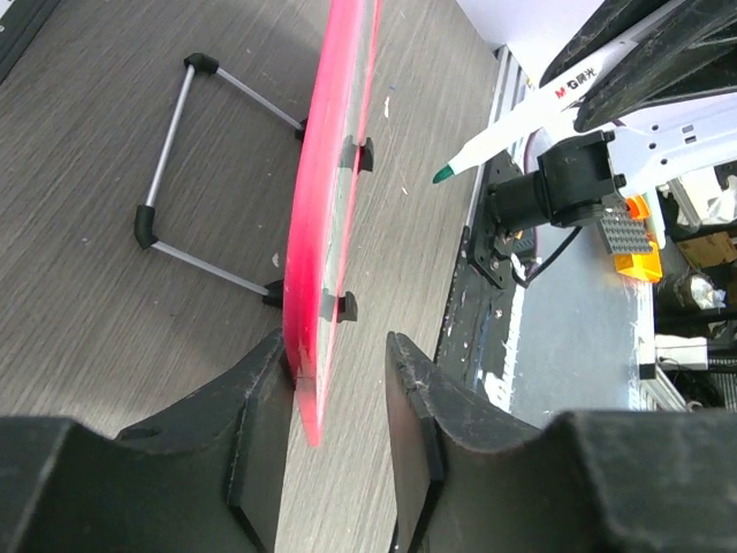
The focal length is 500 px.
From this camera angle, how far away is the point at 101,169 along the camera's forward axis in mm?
287

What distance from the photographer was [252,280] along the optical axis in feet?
1.14

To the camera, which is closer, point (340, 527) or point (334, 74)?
point (334, 74)

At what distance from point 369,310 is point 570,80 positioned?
0.957 ft

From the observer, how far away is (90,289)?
0.27 meters

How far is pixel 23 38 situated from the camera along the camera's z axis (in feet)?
0.83

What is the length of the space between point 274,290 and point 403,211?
0.19m

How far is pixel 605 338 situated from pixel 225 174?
0.68m

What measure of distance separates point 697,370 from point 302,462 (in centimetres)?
370.7

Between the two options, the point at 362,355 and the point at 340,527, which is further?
the point at 362,355

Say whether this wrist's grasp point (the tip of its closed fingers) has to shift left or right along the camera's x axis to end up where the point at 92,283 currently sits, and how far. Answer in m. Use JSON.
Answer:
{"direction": "left", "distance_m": 0.145}

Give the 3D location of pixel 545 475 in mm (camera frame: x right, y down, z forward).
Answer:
(13, 15, 37)

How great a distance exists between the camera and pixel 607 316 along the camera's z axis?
834mm

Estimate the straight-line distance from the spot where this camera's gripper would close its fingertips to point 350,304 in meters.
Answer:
0.22

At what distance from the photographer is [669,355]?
128.92 inches

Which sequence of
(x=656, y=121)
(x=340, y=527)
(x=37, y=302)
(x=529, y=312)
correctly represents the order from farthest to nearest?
(x=529, y=312) → (x=656, y=121) → (x=340, y=527) → (x=37, y=302)

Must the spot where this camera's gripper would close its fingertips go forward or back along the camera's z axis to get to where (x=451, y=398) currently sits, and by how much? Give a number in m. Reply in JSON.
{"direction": "back", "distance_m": 0.057}

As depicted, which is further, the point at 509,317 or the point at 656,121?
the point at 509,317

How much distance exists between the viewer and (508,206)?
1.927 ft

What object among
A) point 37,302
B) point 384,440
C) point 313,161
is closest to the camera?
point 313,161

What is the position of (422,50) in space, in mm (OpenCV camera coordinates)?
(62, -267, 590)

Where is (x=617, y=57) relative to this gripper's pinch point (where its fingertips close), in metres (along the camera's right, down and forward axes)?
(0.087, -0.087, 0.009)

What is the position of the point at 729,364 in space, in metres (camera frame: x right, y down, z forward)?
(2.337, 0.573, 3.300)

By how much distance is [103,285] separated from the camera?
0.27m

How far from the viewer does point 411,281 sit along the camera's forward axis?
1.572 feet

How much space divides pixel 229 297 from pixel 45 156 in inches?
5.31

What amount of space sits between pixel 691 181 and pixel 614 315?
2.490ft
